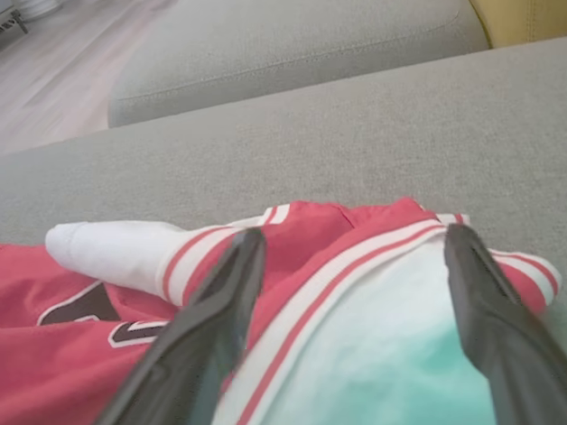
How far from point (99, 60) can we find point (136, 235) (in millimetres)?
2090

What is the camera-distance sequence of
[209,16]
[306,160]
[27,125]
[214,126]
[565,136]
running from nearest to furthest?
1. [565,136]
2. [306,160]
3. [214,126]
4. [209,16]
5. [27,125]

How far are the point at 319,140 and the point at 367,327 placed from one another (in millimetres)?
199

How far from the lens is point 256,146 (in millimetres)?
354

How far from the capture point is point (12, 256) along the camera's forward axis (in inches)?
11.75

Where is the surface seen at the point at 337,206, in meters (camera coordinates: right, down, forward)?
(0.031, -0.004, 0.253)

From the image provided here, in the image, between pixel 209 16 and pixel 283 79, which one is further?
pixel 209 16

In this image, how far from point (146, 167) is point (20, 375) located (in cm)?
20.2

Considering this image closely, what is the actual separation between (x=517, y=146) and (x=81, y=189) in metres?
0.341

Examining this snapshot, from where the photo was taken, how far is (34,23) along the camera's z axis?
3162mm

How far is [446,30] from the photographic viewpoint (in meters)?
0.551

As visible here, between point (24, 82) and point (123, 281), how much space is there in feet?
7.537

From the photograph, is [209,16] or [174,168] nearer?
[174,168]

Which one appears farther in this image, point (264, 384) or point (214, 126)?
point (214, 126)

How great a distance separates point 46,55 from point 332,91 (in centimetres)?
244.7

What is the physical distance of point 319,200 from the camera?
27.9cm

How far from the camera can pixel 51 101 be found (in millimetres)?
1827

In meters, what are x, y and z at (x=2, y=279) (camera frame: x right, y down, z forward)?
(-0.158, 0.038, 0.274)

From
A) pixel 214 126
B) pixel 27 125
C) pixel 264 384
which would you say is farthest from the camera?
pixel 27 125

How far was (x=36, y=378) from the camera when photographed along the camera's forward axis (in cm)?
22.0

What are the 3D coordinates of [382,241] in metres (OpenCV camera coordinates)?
(0.040, 0.012, 0.179)

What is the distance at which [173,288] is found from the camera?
0.203 m

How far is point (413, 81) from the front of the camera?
370 millimetres
